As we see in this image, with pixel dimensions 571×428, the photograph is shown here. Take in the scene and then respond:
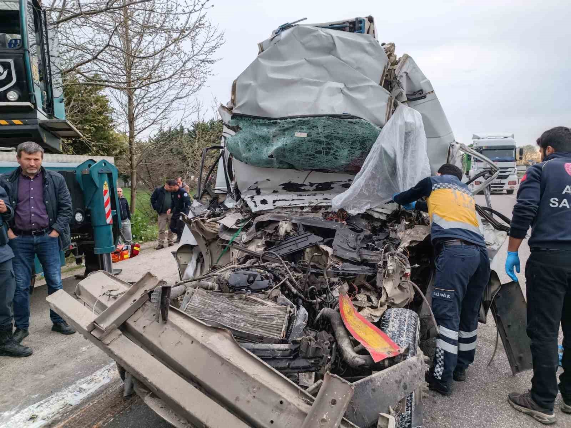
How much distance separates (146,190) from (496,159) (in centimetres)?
1807

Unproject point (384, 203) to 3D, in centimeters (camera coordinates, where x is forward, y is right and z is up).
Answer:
(366, 96, 10)

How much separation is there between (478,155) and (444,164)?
0.67 metres

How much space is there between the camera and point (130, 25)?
8023 mm

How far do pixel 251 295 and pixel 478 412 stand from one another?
1844 millimetres

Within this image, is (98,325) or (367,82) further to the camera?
(367,82)

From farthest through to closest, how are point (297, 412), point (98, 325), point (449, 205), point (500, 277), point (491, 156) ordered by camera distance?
point (491, 156), point (500, 277), point (449, 205), point (98, 325), point (297, 412)

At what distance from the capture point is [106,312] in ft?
6.67

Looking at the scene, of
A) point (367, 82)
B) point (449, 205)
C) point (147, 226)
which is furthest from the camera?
point (147, 226)

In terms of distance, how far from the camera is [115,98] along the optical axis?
1084cm

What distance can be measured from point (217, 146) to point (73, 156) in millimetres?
2064

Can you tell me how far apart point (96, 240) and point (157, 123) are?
23.6 feet

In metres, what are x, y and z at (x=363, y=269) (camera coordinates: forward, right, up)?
(2.88, 0.60, -0.42)

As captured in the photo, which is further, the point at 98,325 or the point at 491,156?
the point at 491,156

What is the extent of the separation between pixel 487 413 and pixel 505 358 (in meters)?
1.05

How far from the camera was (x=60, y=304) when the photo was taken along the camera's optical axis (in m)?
2.34

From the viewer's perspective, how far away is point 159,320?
6.37 ft

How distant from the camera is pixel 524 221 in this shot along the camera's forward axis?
2838 mm

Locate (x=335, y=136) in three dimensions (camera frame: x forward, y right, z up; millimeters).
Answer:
(3510, 462, 717)

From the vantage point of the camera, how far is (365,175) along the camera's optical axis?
11.5 ft

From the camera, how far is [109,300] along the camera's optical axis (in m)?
2.39

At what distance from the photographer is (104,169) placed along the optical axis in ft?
16.9

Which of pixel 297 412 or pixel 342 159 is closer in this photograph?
pixel 297 412
